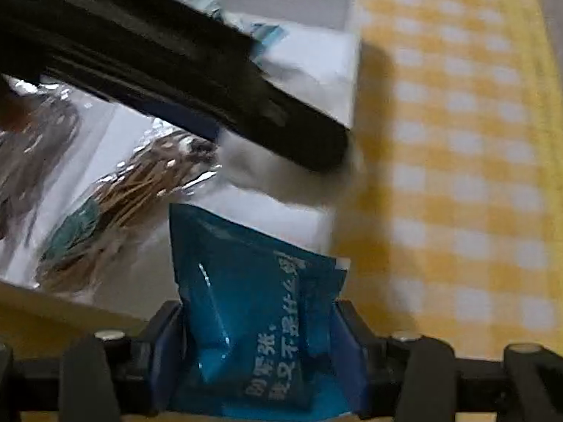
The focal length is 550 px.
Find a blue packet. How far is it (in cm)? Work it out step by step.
Pixel: (256, 296)
Endpoints: (258, 232), (259, 420)
Span in the image = sqrt((259 - 258)^2 + (420 - 232)^2) = 188 px
Real span ≈ 4.9 cm
Depth = focal length * real span / span in the image = 550 * 4.9 / 188 = 14.3 cm
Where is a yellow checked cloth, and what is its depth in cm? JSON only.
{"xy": [460, 237], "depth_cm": 30.0}
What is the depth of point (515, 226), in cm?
30.5
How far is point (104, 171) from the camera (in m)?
0.31
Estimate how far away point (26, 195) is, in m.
0.29
